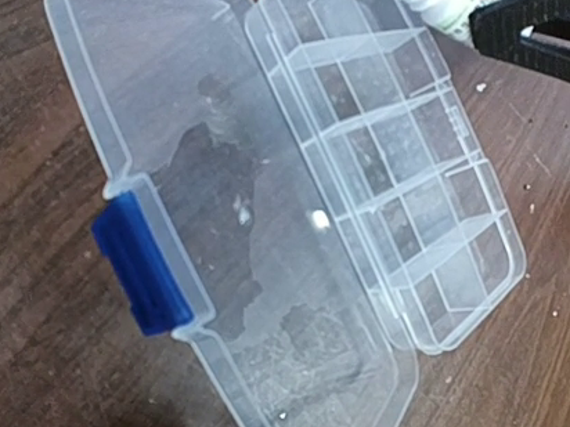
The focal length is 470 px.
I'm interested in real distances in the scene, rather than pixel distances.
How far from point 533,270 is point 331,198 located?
12.3 centimetres

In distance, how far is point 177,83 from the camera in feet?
0.395

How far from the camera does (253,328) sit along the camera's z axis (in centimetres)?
11.9

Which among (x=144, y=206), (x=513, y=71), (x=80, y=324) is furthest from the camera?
(x=513, y=71)

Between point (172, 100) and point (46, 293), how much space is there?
0.058 meters

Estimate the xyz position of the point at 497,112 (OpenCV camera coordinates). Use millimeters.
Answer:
(103, -51, 208)

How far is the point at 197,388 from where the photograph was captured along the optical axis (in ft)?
0.362

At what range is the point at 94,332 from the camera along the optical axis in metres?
0.101

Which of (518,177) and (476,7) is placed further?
(518,177)

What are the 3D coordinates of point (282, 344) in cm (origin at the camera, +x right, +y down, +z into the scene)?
(-0.1, 3.6, 12.3)

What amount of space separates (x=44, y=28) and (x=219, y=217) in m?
0.072

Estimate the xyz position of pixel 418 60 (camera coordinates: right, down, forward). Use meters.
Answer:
(0.049, -0.058, 0.164)

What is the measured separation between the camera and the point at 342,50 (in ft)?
0.476

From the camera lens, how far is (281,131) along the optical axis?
5.31 inches

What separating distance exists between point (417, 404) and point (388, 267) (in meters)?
0.051

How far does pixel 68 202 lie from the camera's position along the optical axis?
0.105m

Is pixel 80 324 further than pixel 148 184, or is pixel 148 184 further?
pixel 80 324

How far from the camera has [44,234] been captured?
0.100 meters

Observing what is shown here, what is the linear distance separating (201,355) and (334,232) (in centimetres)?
5.4

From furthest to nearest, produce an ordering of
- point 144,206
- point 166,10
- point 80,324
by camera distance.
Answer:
point 166,10, point 80,324, point 144,206

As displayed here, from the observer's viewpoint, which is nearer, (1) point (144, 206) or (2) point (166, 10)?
(1) point (144, 206)

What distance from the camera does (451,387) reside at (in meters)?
0.154

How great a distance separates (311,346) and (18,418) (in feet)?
0.264
